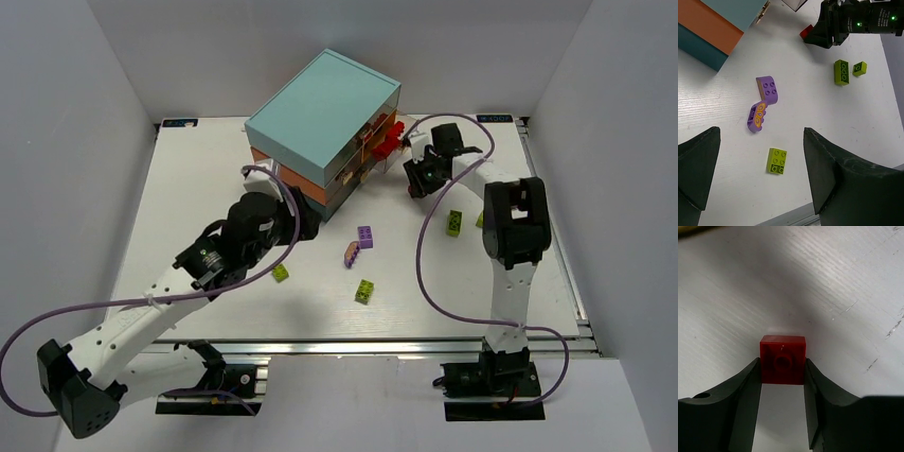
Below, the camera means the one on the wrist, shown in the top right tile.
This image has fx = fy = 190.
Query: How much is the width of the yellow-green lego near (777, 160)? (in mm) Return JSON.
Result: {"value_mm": 35}
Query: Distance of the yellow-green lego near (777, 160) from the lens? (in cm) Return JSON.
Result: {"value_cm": 38.7}
